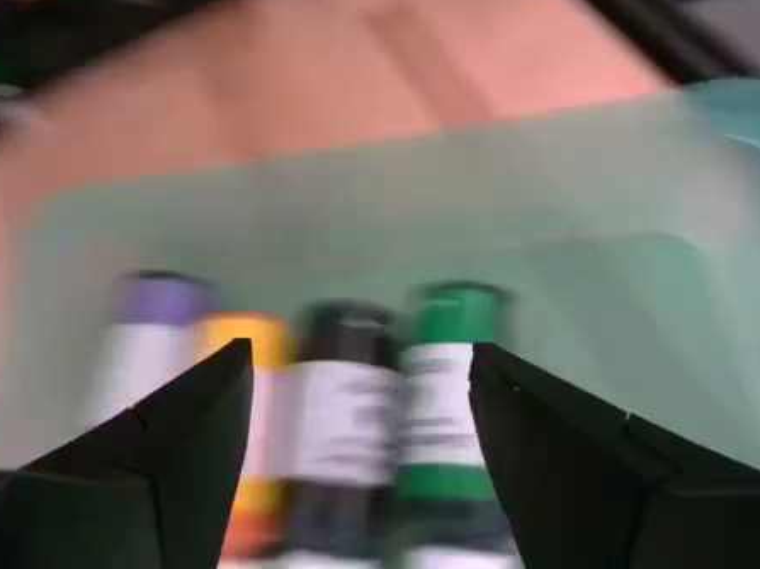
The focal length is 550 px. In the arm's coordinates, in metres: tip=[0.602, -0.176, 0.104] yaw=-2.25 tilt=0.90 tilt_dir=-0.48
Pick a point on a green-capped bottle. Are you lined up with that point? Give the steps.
Green-capped bottle: at (446, 403)
Spot straight below the gripper: (397, 443)
Offset right in the picture ≈ 0.017 m
Offset up in the picture ≈ 0.010 m
Picture right, in the arm's axes = (cos(yaw), sin(yaw)) = (cos(-2.25), sin(-2.25)) = (-0.628, -0.778)
Picture up, in the arm's axes = (-sin(yaw), cos(yaw)) = (0.778, -0.628)
Move = offset right × picture right + offset up × picture up = 0.017 × (-0.628, -0.778) + 0.010 × (0.778, -0.628) = (-0.003, -0.020) m
Goal = tip + move = (0.602, -0.176) + (-0.003, -0.020) = (0.599, -0.196) m
Distance to move = √((-0.003)² + (-0.020)²) = 0.02022 m
Lined up (within 0.02 m)? 0.02022 ≥ 0.02, so no
